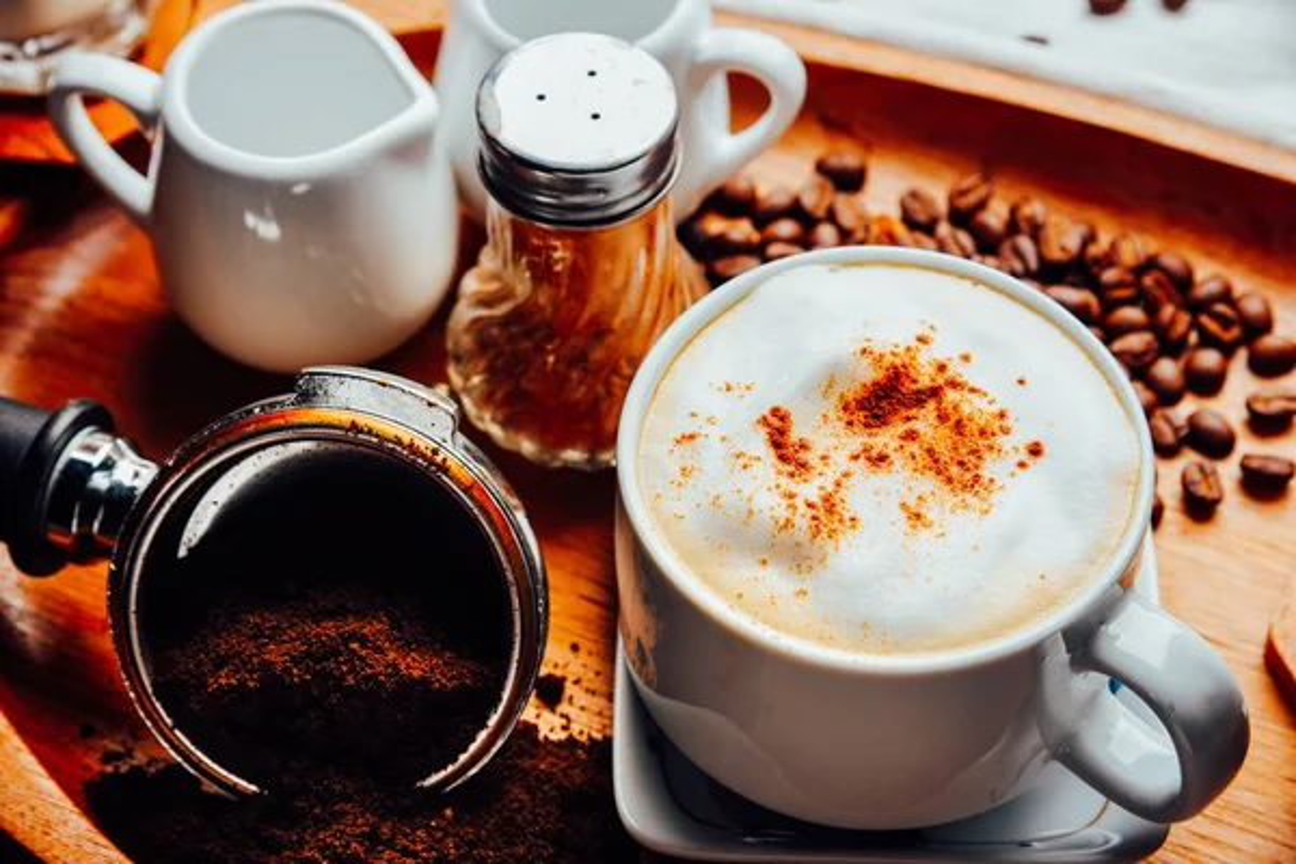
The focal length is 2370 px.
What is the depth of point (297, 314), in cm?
47.6
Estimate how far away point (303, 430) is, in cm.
43.4
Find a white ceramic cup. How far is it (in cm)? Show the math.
Location: (923, 700)
Endpoints: (621, 584), (1247, 744)
Size in pixels = √((1247 - 621)² + (744 - 584)²) = 646 px
Physical size ≈ 10.6 cm
Distance from the camera = focal length · physical size / size in pixels = 2370 · 10.6 / 646 = 38.9 cm
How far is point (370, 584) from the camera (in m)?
0.44
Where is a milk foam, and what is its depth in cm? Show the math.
Location: (880, 500)
Endpoints: (642, 439), (1135, 487)
Size in pixels = √((1135 - 642)² + (487 - 439)²) = 495 px
Physical size ≈ 8.3 cm
Distance from the camera = focal length · physical size / size in pixels = 2370 · 8.3 / 495 = 39.7 cm
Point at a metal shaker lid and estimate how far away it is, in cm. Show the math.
Location: (577, 130)
Endpoints: (478, 128), (675, 130)
Size in pixels = √((675 - 478)² + (130 - 128)²) = 197 px
Physical size ≈ 3.7 cm
Distance from the camera = focal length · physical size / size in pixels = 2370 · 3.7 / 197 = 44.5 cm
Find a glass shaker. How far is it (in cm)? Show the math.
Location: (569, 245)
Endpoints: (543, 461), (595, 37)
Size in pixels = √((595 - 543)² + (461 - 37)²) = 427 px
Physical size ≈ 8.4 cm
Distance from the camera = focal length · physical size / size in pixels = 2370 · 8.4 / 427 = 46.6 cm
